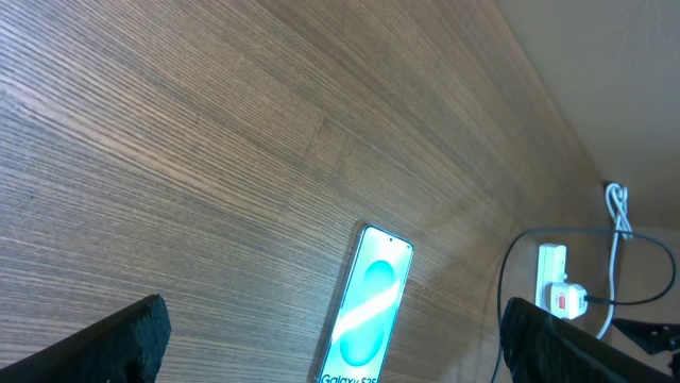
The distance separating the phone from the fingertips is 22.7 cm.
